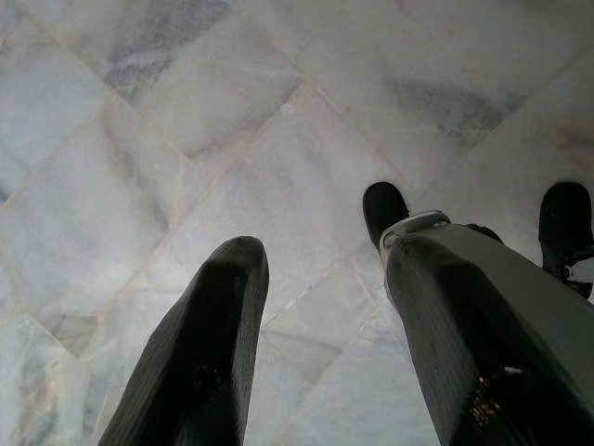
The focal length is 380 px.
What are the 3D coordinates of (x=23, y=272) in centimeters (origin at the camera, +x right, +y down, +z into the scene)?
(-55.0, 10.2, 75.1)

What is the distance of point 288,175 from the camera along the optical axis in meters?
0.66

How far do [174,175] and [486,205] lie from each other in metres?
0.55

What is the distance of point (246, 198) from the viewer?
0.68 meters

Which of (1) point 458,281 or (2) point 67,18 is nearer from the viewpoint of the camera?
(1) point 458,281

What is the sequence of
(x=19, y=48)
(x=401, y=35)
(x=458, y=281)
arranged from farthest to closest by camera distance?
(x=19, y=48)
(x=401, y=35)
(x=458, y=281)

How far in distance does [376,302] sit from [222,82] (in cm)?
47.3

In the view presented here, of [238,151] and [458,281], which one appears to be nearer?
[458,281]

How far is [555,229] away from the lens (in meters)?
0.60

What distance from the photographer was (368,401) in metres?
0.69

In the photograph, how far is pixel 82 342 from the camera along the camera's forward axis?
74.7 centimetres

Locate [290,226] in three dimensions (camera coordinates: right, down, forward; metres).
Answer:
(-0.015, 0.008, 0.672)

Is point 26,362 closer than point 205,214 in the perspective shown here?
No

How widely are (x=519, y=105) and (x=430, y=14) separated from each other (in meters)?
0.21

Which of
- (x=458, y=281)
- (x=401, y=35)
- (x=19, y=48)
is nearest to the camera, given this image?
(x=458, y=281)

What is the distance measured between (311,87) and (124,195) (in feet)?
1.30

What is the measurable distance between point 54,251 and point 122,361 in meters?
0.26

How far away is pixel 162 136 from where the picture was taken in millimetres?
685

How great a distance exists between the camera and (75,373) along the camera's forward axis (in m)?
0.76

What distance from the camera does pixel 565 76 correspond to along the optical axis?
598 millimetres

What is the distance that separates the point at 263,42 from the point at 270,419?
68.6cm

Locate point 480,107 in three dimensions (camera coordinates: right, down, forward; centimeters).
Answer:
(29.7, -18.8, 61.8)

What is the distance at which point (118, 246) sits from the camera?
0.72 metres
